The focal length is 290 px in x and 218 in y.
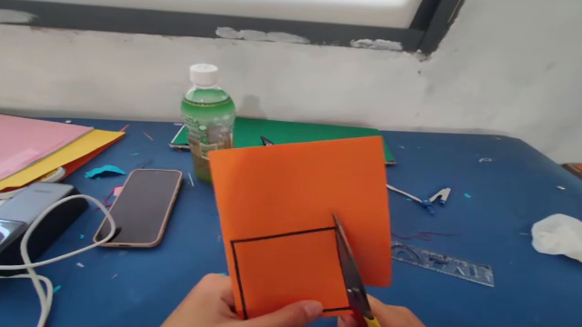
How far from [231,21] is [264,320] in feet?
1.79

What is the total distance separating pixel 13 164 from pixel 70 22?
12.43 inches

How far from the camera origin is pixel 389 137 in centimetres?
64.2

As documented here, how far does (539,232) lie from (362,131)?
14.32 inches

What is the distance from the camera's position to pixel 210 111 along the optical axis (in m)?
0.33

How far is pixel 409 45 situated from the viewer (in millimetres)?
546

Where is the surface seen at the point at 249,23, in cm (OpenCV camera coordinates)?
(-6.9, -30.7, 48.7)

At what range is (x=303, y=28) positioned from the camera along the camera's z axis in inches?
19.70

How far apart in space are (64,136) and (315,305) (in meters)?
0.57

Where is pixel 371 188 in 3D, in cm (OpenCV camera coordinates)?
(4.9, 2.0, 17.7)

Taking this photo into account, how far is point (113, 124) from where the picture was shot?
56.2 centimetres

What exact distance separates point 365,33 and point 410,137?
29.8 centimetres

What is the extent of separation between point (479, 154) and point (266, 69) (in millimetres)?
490

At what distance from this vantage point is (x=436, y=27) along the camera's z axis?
0.52 meters

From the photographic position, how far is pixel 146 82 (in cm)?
53.5

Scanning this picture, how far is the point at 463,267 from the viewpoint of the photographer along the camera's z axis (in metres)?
0.36

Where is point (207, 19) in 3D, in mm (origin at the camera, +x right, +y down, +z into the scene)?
(-138, -312, 477)

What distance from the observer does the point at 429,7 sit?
0.51 meters
